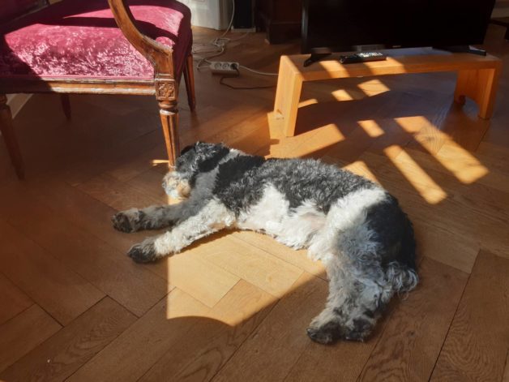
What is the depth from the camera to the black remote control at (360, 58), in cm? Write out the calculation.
Edges: (338, 60), (385, 55)
Actual size across the line of sight ≈ 23.5 cm
Apparent size = √((385 - 338)² + (60 - 55)²) = 47 px
Focal length ≈ 400 px
Depth = focal length × actual size / apparent size = 400 × 23.5 / 47 = 200.0 cm
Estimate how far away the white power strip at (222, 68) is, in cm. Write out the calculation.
Edges: (209, 67), (239, 68)
Actual size across the line of sight ≈ 19.7 cm
Apparent size = √((239 - 209)² + (68 - 67)²) = 30 px
Depth = focal length × actual size / apparent size = 400 × 19.7 / 30 = 262.7 cm
